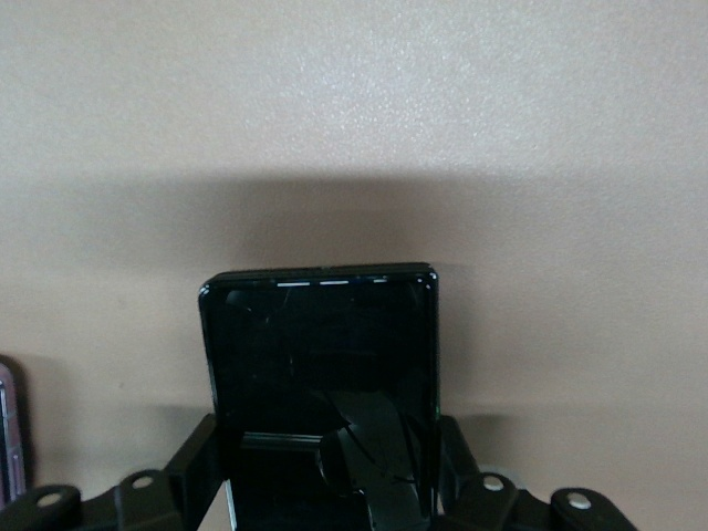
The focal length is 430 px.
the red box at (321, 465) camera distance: not in this picture
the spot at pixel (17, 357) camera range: 5.7 inches
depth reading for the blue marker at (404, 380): not in the image
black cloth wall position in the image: not in view
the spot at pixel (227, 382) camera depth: 5.2 inches
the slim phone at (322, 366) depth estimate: 5.1 inches
